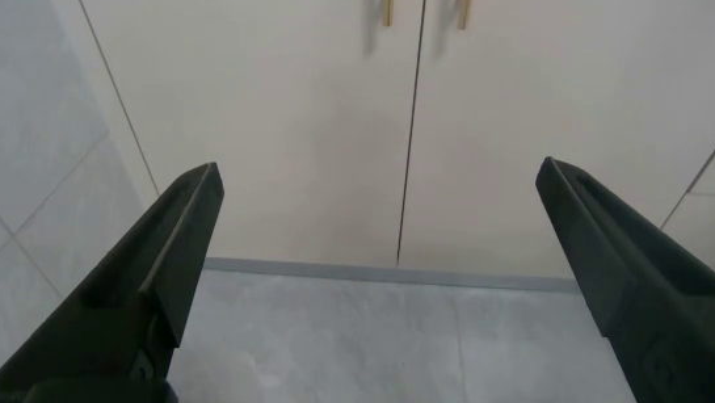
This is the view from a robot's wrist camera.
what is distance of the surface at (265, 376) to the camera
75.1 centimetres
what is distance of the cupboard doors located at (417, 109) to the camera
55.4 centimetres
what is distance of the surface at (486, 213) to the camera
67.1 centimetres
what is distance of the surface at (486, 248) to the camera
72.6 centimetres
